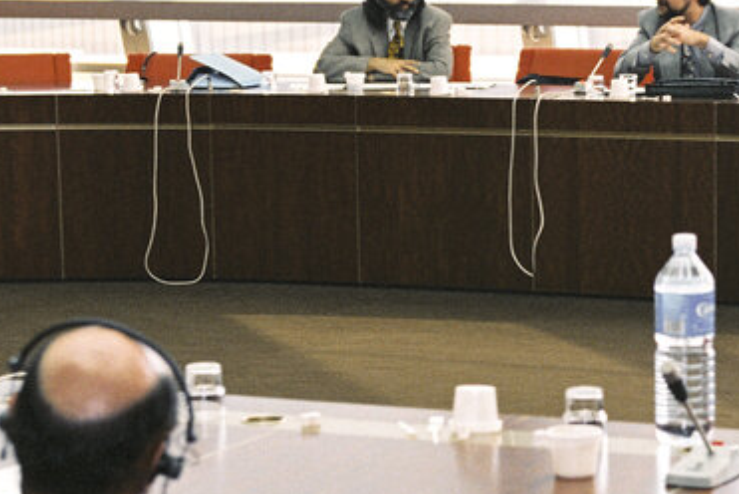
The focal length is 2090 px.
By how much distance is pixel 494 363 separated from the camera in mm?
6850

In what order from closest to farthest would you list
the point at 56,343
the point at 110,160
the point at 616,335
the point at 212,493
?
the point at 56,343
the point at 212,493
the point at 616,335
the point at 110,160

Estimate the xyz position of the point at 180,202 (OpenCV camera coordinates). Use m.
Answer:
(-0.76, -0.18, 8.54)

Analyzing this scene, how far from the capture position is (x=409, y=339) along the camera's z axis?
7313 mm

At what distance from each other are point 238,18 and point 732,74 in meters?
4.53

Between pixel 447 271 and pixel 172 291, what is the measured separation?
43.8 inches

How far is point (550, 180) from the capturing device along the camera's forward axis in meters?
7.90

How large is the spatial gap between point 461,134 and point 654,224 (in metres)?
0.84

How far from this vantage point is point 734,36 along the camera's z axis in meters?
7.84

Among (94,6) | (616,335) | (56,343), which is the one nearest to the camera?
(56,343)

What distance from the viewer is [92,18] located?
39.7 feet

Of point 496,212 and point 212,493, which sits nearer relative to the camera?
point 212,493

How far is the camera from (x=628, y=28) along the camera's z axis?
35.9 feet

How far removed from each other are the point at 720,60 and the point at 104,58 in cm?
565

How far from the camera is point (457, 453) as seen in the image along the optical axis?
11.6 feet

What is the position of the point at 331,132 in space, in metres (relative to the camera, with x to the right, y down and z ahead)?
(-0.15, -0.45, 8.23)

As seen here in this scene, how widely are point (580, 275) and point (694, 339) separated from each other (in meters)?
3.94

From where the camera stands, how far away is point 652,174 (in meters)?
7.71

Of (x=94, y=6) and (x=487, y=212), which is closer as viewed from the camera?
(x=487, y=212)

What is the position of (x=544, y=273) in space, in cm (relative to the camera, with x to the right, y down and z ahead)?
(67, 10, 797)

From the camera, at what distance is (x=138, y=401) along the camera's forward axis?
249 cm

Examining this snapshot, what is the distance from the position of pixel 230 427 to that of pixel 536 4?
7536 millimetres

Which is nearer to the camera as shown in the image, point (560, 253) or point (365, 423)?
point (365, 423)
